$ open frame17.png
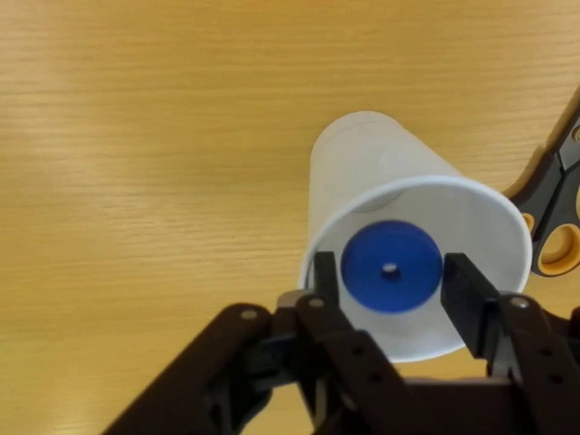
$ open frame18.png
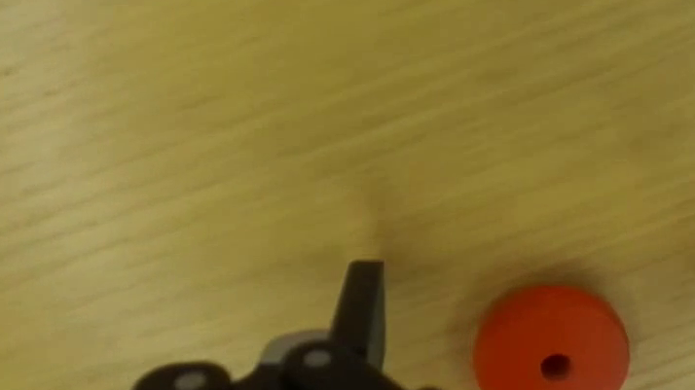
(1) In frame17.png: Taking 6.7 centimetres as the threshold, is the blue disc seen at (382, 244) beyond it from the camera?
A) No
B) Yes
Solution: B
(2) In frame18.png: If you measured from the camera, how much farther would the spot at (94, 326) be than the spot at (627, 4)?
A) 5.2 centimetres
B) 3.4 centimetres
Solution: B
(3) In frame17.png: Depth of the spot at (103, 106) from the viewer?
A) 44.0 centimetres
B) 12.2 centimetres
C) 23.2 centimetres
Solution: C
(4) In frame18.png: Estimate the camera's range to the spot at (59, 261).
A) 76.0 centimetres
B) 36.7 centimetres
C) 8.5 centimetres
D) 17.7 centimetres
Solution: D
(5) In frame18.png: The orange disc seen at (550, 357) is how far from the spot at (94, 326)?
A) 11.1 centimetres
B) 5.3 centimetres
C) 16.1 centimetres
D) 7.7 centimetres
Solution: A
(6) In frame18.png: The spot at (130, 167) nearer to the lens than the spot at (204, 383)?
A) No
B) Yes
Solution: A
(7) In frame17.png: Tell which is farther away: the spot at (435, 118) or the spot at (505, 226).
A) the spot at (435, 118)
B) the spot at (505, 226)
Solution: A
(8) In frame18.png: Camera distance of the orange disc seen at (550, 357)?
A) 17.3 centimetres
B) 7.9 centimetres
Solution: A
